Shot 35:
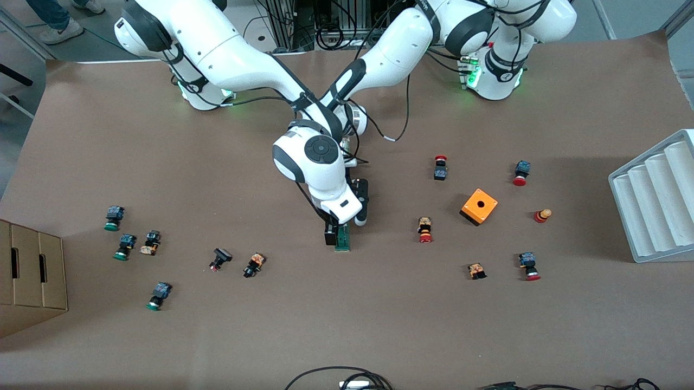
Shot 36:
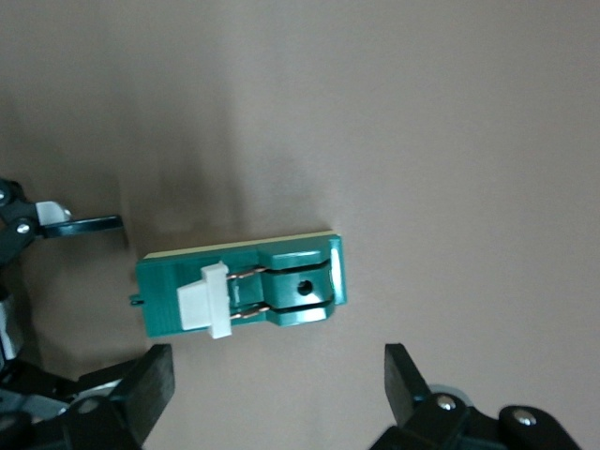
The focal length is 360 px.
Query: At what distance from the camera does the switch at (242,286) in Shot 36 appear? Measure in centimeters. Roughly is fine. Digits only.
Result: 21
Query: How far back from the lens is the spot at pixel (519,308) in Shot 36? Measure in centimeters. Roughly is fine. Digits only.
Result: 28
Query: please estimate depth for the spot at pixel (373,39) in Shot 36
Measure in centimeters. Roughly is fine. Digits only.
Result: 23
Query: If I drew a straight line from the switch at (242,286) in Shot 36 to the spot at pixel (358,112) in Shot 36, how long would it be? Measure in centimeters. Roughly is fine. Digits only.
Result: 13
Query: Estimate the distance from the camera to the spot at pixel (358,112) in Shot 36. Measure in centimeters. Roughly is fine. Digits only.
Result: 24
